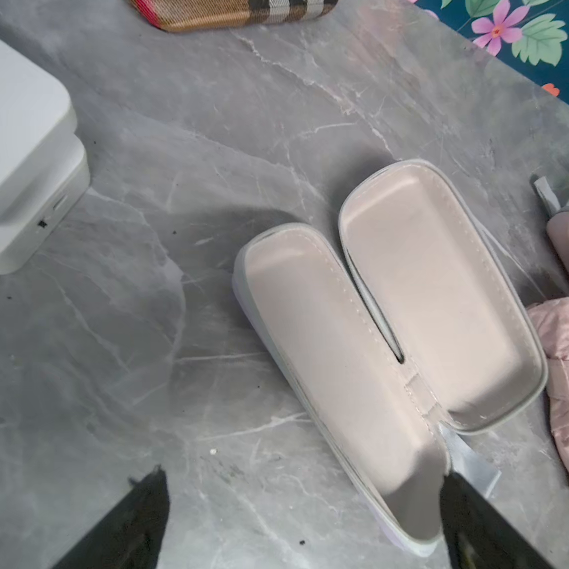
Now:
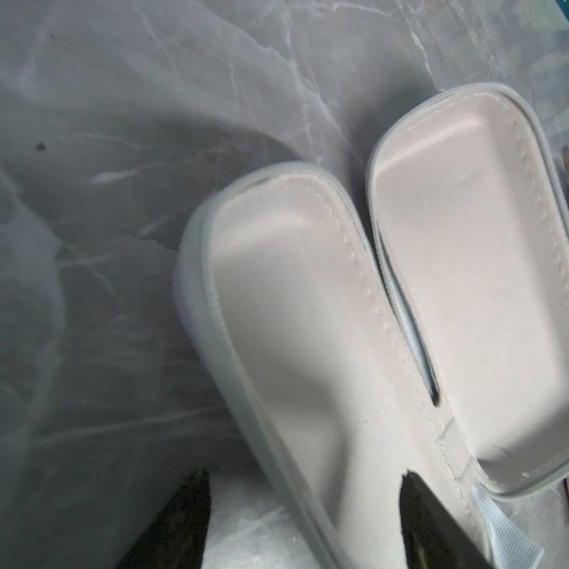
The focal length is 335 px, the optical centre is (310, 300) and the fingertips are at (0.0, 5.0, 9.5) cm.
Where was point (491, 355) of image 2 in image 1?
[445, 330]
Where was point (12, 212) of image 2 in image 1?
[164, 261]
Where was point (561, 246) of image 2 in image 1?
[481, 251]
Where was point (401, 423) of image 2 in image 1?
[375, 373]
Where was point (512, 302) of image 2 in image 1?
[458, 293]
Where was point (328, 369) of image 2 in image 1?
[323, 336]
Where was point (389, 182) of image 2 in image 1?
[356, 225]
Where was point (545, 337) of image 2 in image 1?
[490, 316]
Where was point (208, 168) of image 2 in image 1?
[247, 231]
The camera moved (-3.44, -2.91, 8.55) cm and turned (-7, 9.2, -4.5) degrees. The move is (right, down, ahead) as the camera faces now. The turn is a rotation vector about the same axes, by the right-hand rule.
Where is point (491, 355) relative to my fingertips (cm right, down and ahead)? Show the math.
Same point in image 1: (445, 330)
Lens distortion: small
Without the rotation = (445, 330) rotated by (7, -9.2, 4.5) degrees = (384, 296)
Parallax in x = 384 − 491 = -107 px
Pixels from centre = 384 − 310 = 74 px
Depth = (focal length × move right − pixels from centre × move ahead) ÷ parallax = (335 × (-3.44) − 74 × 8.55) ÷ (-107) = (-1152.4 − 632.7) ÷ (-107) = -1785.1 ÷ (-107) = 16.7 cm
Right of the camera = (x − centre x) × depth ÷ focal length = (491 − 310) × 16.7 ÷ 335 = 9.0 cm
Down from the camera = (y − centre y) × depth ÷ focal length = (355 − 300) × 16.7 ÷ 335 = 2.7 cm
From the fingertips = (right, down, depth) − fingertips = (9.0, 2.7, 16.7) − (0.0, 5.0, 9.5) = (9.0, -2.3, 7.2) cm
Would closing now pinch that exact spot? no
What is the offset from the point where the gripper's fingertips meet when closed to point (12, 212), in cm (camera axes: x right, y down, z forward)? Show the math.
Same point in image 1: (164, 261)
Lens distortion: small
Without the rotation = (164, 261) rotated by (7, -9.2, 4.5) degrees = (95, 198)
Parallax in x = 95 − 12 = 83 px
Pixels from centre = 95 − 310 = -215 px
Depth = (focal length × move right − pixels from centre × move ahead) ÷ parallax = (335 × (-3.44) − (-215) × 8.55) ÷ 83 = (-1152.4 − (-1838.25)) ÷ 83 = 685.85 ÷ 83 = 8.3 cm
Right of the camera ≈ -7.4 cm
Down from the camera ≈ -2.0 cm
From the fingertips = (right, down, depth) − fingertips = (-7.4, -2.0, 8.3) − (0.0, 5.0, 9.5) = (-7.4, -7.0, -1.2) cm
Would closing now pinch that exact spot? no
